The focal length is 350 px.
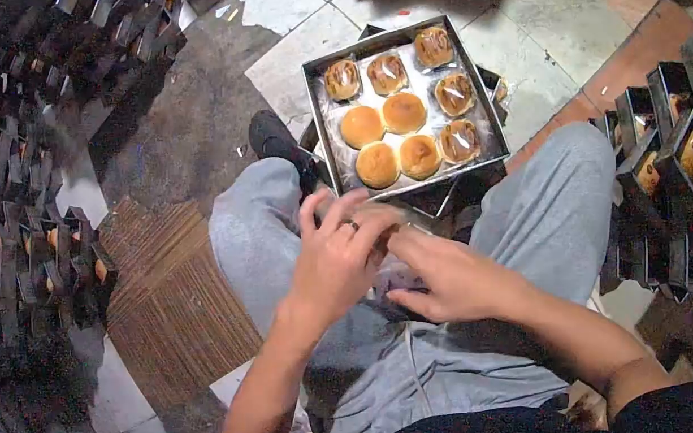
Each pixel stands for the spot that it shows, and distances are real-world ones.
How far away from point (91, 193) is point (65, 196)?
6.93 inches

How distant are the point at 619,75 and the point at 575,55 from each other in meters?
0.169

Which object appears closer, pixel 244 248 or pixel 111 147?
pixel 244 248

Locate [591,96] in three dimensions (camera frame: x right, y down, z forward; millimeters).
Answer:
(754, -344, 821)

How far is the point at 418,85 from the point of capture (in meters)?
0.831

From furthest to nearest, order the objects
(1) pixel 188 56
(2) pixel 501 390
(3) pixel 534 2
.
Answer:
(1) pixel 188 56
(3) pixel 534 2
(2) pixel 501 390

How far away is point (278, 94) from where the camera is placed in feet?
3.498

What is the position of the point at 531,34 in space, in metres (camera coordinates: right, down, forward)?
(0.603, -0.570, 0.890)

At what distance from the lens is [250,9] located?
3.620 ft

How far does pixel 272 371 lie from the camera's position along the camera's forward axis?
353mm

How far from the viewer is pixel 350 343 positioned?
502 mm

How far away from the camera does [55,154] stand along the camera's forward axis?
1251 millimetres

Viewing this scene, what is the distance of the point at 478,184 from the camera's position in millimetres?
914

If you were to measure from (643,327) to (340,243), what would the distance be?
1009 millimetres

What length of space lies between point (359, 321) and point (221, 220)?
26.4cm

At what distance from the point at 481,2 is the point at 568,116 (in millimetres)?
480

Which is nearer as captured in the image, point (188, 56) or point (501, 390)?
point (501, 390)

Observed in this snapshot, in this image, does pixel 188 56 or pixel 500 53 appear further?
pixel 188 56

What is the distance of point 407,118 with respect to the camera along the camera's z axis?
81.1cm

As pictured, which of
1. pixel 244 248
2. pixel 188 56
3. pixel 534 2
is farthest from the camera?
pixel 188 56

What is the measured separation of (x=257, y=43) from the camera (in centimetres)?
109.2

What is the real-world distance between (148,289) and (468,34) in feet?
4.889

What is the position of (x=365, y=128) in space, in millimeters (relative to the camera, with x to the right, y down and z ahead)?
(48, -217, 839)
